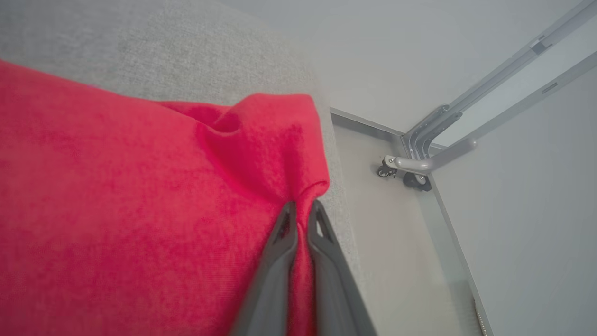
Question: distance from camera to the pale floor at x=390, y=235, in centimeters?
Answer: 65.1 cm

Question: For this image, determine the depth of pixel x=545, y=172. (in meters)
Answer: 0.478 m

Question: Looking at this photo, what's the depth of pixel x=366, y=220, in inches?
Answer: 25.2 in

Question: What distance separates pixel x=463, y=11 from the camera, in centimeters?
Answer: 50.4 cm

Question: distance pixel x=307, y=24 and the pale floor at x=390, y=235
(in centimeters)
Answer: 56.5 cm

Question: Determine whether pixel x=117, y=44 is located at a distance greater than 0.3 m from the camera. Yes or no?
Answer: no

